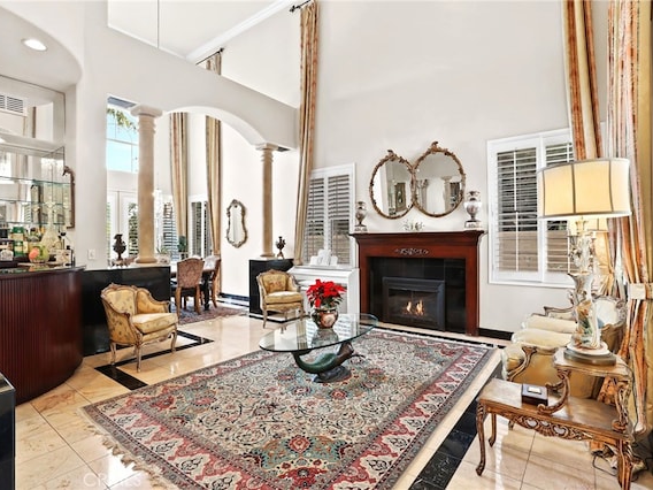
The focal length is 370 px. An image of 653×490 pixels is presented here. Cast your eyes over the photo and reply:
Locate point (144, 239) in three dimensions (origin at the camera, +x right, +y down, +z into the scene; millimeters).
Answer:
(-2494, -70, 4933)

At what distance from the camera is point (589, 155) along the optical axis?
405cm

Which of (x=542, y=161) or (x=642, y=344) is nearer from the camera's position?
(x=642, y=344)

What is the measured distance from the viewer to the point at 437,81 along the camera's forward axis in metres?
5.45

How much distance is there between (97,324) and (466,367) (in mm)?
4211

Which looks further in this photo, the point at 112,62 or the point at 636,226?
the point at 112,62

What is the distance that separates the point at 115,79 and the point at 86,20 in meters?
0.64

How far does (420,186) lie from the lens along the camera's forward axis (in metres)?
5.59

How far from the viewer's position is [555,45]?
15.0 feet

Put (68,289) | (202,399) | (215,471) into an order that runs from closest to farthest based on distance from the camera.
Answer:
(215,471), (202,399), (68,289)

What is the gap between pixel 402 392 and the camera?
314 cm

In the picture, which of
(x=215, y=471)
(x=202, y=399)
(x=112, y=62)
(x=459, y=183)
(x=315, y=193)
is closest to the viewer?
(x=215, y=471)

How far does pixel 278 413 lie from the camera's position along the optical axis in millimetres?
2763

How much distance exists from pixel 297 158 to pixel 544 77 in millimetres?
4160

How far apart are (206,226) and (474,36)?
6596 millimetres

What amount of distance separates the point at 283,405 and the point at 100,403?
1.51 meters

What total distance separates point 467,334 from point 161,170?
8.33 m

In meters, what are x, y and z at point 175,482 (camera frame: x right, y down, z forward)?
(-0.83, 1.30, 1.98)

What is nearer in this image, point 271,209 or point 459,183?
point 459,183

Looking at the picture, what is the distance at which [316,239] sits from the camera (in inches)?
268

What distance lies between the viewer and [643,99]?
7.79 feet

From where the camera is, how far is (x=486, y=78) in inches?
199

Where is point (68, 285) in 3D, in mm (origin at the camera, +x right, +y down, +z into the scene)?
(-2561, 405, 3555)
